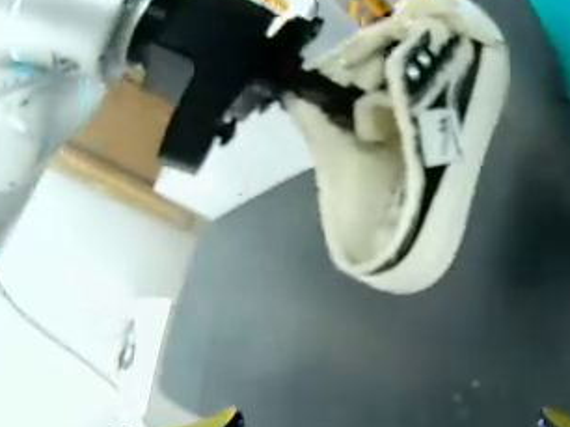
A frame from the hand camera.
Query: How much distance separates the camera from the point at column 97, row 413?
Result: Maybe 130.8 centimeters.
Query: what is distance of the point at column 526, row 146 to the camera
Result: The camera is 31.6 centimeters from the point at column 526, row 146.
Query: Distance between the point at column 306, row 38 and the point at column 526, row 146 please
Result: Roughly 23.4 centimeters.
Query: distance from the point at column 552, row 71 to the point at column 315, row 71?
Result: Looks like 26.9 centimeters.
Query: distance camera the point at column 168, row 209
Result: Roughly 152.5 centimeters from the viewpoint.
Query: Is the point at column 552, row 71 more than 20 centimeters from where the picture was taken? (Y/N)
Result: Y
Query: The point at column 315, row 71 and the point at column 140, row 133: which of them is farther from the lens?
Result: The more distant is the point at column 140, row 133.
